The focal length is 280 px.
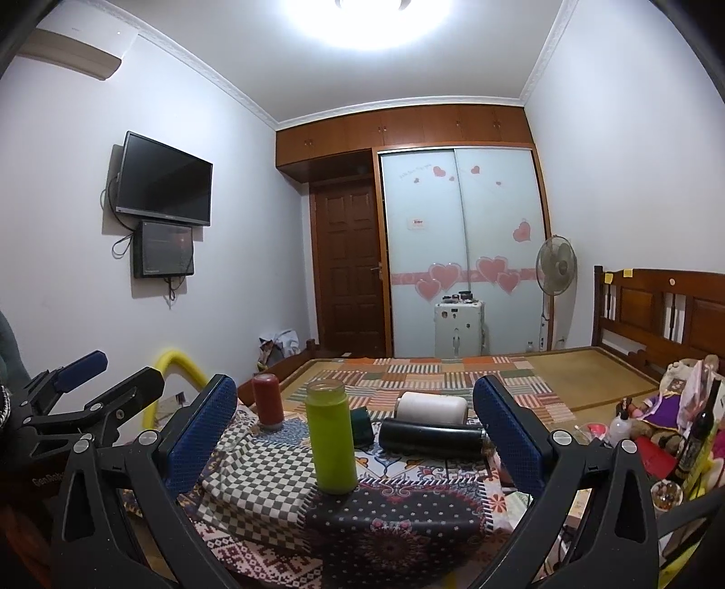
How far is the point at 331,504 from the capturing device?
0.321 metres

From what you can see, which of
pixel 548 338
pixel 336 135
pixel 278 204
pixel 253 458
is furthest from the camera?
pixel 278 204

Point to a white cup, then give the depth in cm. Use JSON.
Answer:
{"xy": [432, 407], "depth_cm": 48.3}

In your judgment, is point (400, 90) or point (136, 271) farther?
point (400, 90)

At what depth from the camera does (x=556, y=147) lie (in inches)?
59.55

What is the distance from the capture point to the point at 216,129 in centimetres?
160.3

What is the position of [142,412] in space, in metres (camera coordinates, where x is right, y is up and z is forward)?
(-1.077, -0.570, 1.037)

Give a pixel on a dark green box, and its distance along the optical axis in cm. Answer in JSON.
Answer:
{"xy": [362, 425], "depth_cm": 48.3}

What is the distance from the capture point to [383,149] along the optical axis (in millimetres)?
2266

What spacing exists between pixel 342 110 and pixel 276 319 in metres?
2.115

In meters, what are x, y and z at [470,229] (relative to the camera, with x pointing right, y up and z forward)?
(0.978, 0.606, 2.186)

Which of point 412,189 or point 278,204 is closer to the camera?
point 412,189

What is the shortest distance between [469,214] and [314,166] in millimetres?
1589

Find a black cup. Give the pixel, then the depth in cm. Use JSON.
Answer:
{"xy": [431, 438], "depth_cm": 41.4}

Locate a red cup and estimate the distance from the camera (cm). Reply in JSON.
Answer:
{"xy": [268, 400], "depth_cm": 55.3}

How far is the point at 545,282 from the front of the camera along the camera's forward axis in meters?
1.598

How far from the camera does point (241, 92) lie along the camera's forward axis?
173.3cm

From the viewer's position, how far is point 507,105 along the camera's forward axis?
6.242 ft

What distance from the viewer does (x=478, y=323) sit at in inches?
73.64

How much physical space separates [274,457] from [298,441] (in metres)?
0.075

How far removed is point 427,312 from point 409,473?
6.709 feet
